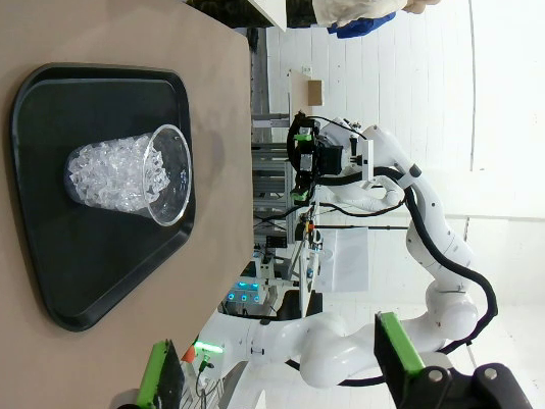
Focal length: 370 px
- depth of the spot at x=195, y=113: 0.61m
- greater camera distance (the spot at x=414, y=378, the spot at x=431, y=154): the spot at x=431, y=154
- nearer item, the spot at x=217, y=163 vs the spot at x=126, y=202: the spot at x=126, y=202
